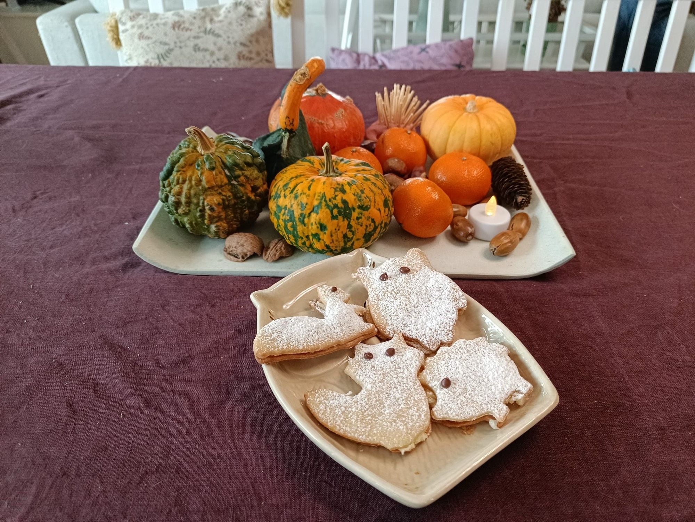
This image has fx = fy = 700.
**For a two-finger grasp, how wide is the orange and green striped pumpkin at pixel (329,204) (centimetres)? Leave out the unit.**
11

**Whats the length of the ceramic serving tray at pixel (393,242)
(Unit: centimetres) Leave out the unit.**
41

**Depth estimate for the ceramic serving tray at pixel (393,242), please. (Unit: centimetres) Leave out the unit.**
68

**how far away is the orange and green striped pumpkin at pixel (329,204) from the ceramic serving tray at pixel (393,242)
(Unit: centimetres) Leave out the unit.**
10

